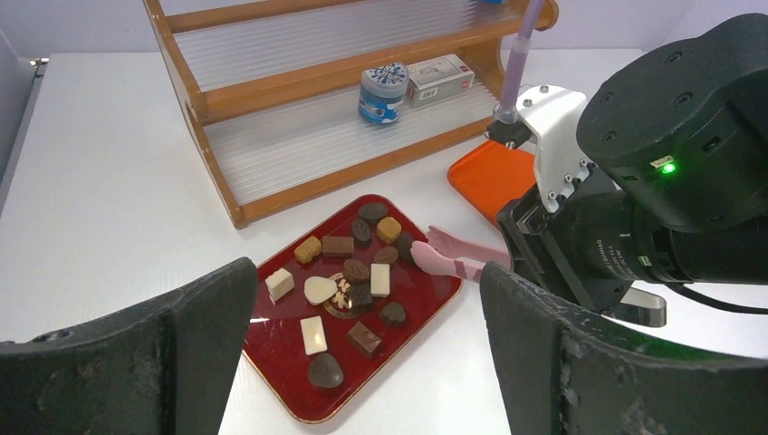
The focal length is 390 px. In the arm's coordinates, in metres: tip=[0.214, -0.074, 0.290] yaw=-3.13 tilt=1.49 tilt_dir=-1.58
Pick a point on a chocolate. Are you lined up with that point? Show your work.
Chocolate: pixel (360, 337)
Spot straight below the gripper: (329, 398)
Error right in the image ≈ 0.027 m
Error up in the image ≈ 0.058 m
Image right, in the arm's axes = (cos(yaw), sin(yaw)) = (cos(-3.13), sin(-3.13)) = (-1.000, -0.012)
Image up, in the arm's axes = (-sin(yaw), cos(yaw)) = (0.012, -1.000)
Move = error right · image right + error up · image up = 0.027 · (-1.000, -0.012) + 0.058 · (0.012, -1.000) = (-0.026, -0.058) m
Goal = tip + move = (0.214, -0.074) + (-0.026, -0.058) = (0.188, -0.132) m
Length of the move = √((-0.026)² + (-0.058)²) = 0.064 m
Lined up (within 0.02 m)? 0.064 ≥ 0.02, so no
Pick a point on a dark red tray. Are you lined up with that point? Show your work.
Dark red tray: pixel (422, 290)
Spot straight below the gripper: (329, 398)
Error right in the image ≈ 0.097 m
Error up in the image ≈ 0.120 m
Image right, in the arm's axes = (cos(yaw), sin(yaw)) = (cos(-3.13), sin(-3.13)) = (-1.000, -0.012)
Image up, in the arm's axes = (-sin(yaw), cos(yaw)) = (0.012, -1.000)
Move = error right · image right + error up · image up = 0.097 · (-1.000, -0.012) + 0.120 · (0.012, -1.000) = (-0.096, -0.121) m
Goal = tip + move = (0.214, -0.074) + (-0.096, -0.121) = (0.118, -0.195) m
Length of the move = √((-0.096)² + (-0.121)²) = 0.154 m
Lined up (within 0.02 m)? 0.154 ≥ 0.02, so no
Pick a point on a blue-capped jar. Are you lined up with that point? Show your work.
Blue-capped jar: pixel (385, 79)
Spot straight below the gripper: (329, 398)
Error right in the image ≈ 0.038 m
Error up in the image ≈ 0.380 m
Image right, in the arm's axes = (cos(yaw), sin(yaw)) = (cos(-3.13), sin(-3.13)) = (-1.000, -0.012)
Image up, in the arm's axes = (-sin(yaw), cos(yaw)) = (0.012, -1.000)
Move = error right · image right + error up · image up = 0.038 · (-1.000, -0.012) + 0.380 · (0.012, -1.000) = (-0.033, -0.380) m
Goal = tip + move = (0.214, -0.074) + (-0.033, -0.380) = (0.181, -0.454) m
Length of the move = √((-0.033)² + (-0.380)²) = 0.381 m
Lined up (within 0.02 m)? 0.381 ≥ 0.02, so no
